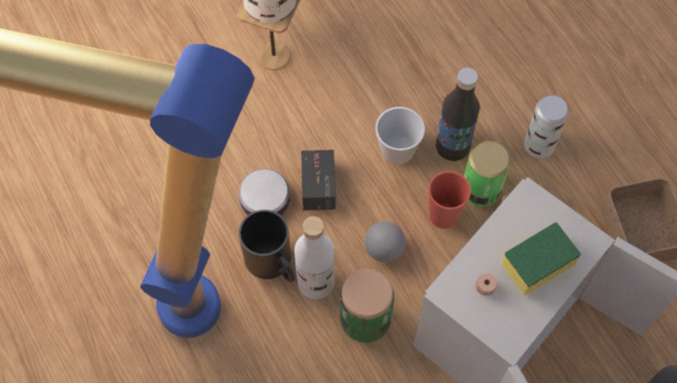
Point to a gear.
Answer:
(488,281)

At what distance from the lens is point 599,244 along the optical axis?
150.9 centimetres

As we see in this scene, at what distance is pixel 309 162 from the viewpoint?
1770mm

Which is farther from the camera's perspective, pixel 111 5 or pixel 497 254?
pixel 111 5

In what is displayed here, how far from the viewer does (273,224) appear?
67.56 inches

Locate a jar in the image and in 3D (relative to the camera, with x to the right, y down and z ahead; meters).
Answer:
(366, 306), at (0.042, 0.170, 1.583)

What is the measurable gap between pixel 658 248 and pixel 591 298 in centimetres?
16.0

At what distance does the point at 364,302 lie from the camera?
158.6 centimetres

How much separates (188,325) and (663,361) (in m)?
0.749

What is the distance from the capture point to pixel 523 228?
1.519 meters

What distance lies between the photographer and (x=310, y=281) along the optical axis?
1648mm

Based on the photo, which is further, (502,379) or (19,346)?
(19,346)

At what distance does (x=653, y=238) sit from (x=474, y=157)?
33.9 cm

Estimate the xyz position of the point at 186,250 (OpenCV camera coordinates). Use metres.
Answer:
(-0.196, 0.076, 1.377)

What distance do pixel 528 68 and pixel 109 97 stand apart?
1041mm

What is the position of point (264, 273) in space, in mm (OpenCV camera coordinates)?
(-119, 131, 1711)

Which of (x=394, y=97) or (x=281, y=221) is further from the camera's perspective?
(x=394, y=97)

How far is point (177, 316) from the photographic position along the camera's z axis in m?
1.669

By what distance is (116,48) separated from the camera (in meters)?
1.924
